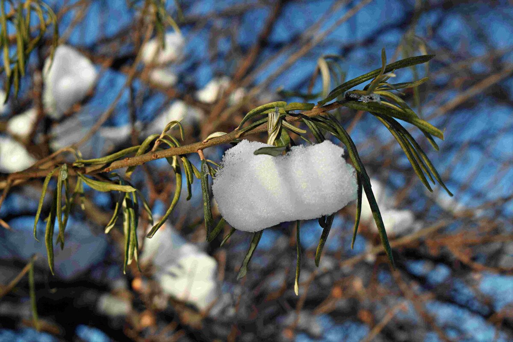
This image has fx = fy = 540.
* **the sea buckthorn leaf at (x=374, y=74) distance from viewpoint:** 224mm.
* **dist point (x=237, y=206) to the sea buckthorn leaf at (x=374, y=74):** 80mm.
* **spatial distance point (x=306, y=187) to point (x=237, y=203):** 32mm.
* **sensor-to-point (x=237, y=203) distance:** 228mm.
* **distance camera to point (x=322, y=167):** 214mm.
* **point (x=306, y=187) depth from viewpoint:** 214mm.
